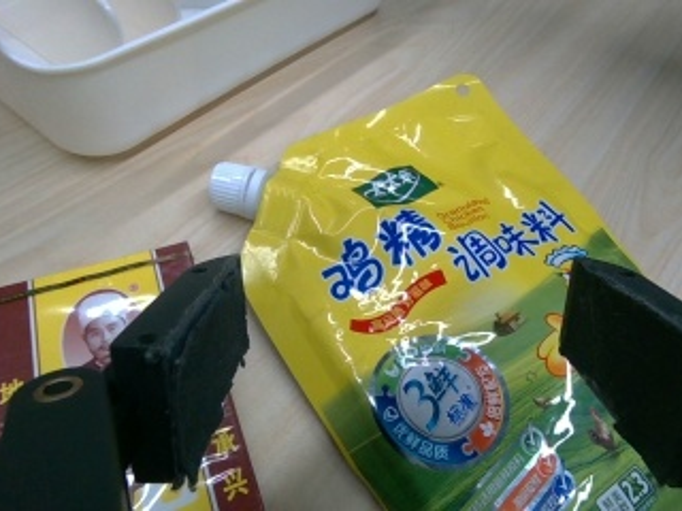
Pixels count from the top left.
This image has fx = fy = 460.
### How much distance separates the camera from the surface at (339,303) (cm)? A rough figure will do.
That's 16 centimetres.

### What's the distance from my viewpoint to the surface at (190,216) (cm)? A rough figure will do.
It's about 20 centimetres away.

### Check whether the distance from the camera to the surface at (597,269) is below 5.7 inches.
yes

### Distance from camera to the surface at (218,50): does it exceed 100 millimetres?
yes

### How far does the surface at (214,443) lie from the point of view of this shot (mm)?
125 millimetres.

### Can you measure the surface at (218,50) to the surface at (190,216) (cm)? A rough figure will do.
Roughly 7 centimetres in a straight line.

